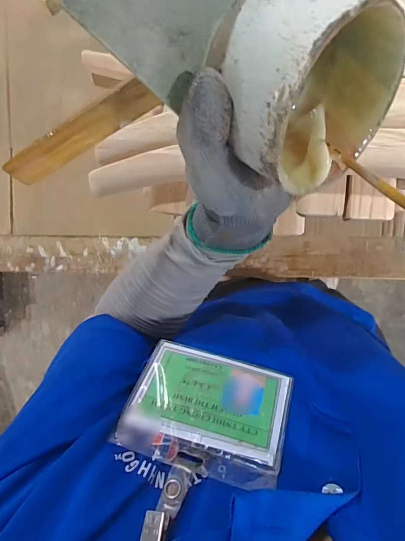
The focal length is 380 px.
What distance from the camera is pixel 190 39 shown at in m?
0.149

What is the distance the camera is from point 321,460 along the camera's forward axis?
22.6cm

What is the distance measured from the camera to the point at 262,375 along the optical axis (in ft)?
0.856

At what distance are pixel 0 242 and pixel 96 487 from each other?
0.558 meters

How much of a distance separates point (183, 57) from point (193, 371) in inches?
7.56

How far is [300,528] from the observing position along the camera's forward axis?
0.619ft

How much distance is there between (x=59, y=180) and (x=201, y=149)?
0.510m

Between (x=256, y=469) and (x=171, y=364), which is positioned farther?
(x=171, y=364)

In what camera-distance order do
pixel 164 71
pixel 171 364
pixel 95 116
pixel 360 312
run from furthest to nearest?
pixel 360 312 > pixel 171 364 > pixel 95 116 > pixel 164 71

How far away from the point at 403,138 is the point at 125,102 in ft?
0.805

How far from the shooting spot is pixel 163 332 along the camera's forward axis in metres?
0.339

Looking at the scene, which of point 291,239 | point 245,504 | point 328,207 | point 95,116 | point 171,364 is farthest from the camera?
point 291,239

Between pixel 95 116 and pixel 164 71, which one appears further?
pixel 95 116

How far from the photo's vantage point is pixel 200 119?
15.2cm

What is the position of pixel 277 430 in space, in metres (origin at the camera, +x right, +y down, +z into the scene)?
(0.047, 0.099, 0.232)

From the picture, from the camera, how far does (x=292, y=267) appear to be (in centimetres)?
57.2

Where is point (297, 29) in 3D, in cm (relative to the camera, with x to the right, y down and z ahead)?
(3.4, -8.5, 13.3)

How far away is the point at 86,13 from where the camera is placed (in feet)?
0.395

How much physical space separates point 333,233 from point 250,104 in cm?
44.1

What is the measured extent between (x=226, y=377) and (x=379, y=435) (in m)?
0.106

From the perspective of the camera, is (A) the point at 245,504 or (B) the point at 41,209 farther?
(B) the point at 41,209

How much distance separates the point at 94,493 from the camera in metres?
0.195

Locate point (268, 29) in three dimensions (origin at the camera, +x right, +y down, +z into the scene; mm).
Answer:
(24, -89, 139)
